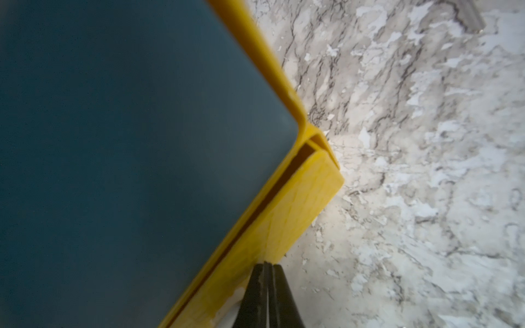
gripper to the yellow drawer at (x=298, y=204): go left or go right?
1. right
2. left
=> 1
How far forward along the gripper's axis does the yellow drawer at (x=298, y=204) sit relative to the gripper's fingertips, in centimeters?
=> 0.8cm
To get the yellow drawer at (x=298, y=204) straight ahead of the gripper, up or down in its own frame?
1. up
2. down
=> 1
